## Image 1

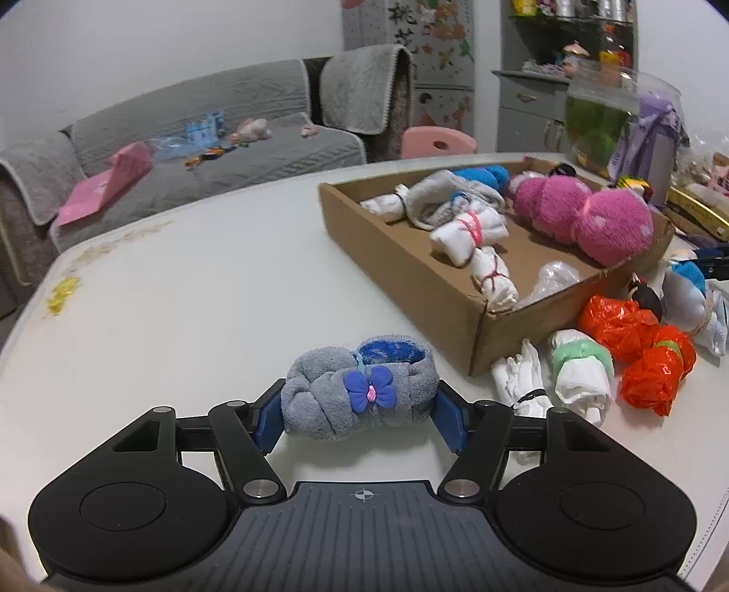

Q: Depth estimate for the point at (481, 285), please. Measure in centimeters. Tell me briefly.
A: Maybe 21.7 cm.
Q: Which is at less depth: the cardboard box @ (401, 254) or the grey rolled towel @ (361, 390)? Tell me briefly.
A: I'd say the grey rolled towel.
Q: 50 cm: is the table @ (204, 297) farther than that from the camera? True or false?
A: false
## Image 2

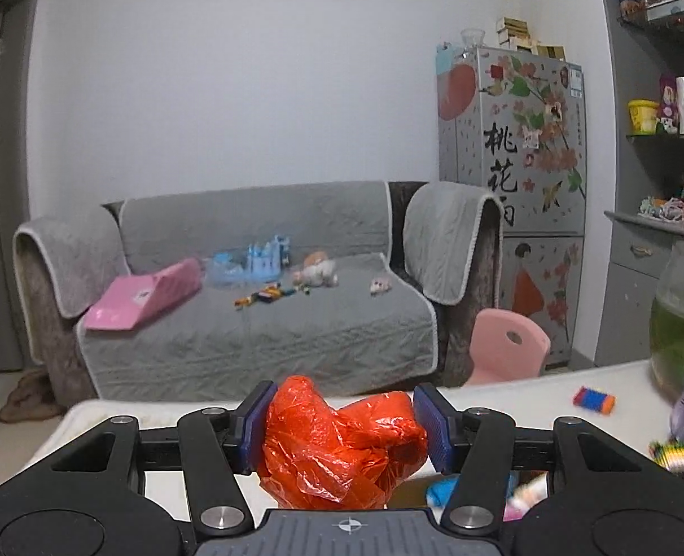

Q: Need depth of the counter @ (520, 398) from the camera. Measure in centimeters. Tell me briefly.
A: Maybe 59.9 cm.
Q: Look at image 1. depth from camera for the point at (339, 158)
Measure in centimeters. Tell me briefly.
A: About 108.0 cm from the camera.
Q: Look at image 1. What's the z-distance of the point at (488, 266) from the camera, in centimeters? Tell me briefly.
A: It's 21.8 cm away.
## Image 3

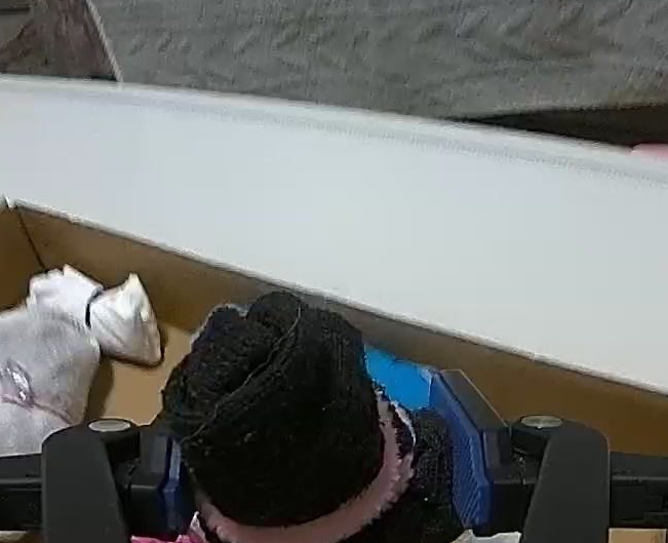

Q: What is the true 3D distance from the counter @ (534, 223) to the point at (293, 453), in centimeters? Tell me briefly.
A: About 25.5 cm, straight-line.
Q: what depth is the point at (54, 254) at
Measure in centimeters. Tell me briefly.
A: Maybe 33.7 cm.
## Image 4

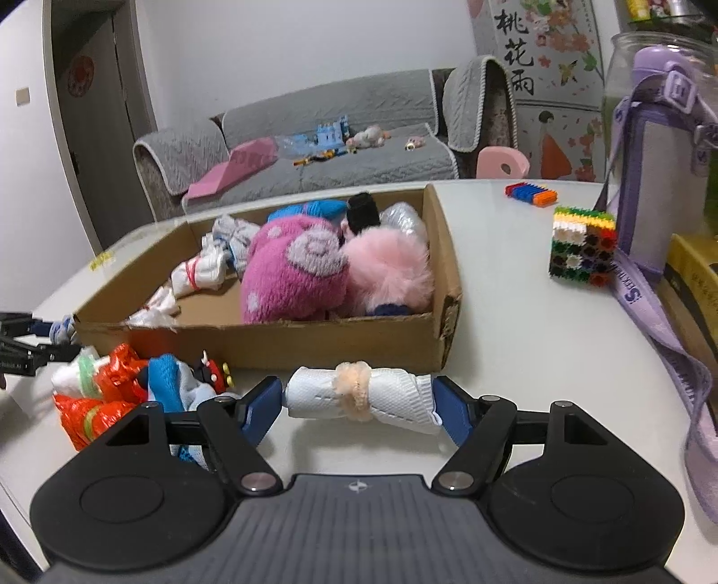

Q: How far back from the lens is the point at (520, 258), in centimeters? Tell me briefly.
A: The depth is 26.8 cm.
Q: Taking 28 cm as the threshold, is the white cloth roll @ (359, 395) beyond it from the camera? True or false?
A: false
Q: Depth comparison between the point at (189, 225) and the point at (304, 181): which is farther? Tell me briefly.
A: I think the point at (304, 181).
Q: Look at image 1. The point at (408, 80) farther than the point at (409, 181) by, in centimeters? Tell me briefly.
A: Roughly 68.3 cm farther from the camera.
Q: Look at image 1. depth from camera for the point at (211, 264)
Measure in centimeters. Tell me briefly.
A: 29.4 cm or so.
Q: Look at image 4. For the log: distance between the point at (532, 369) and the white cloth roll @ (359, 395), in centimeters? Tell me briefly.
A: About 10.9 cm.
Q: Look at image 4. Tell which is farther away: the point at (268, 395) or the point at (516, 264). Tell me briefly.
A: The more distant is the point at (516, 264).
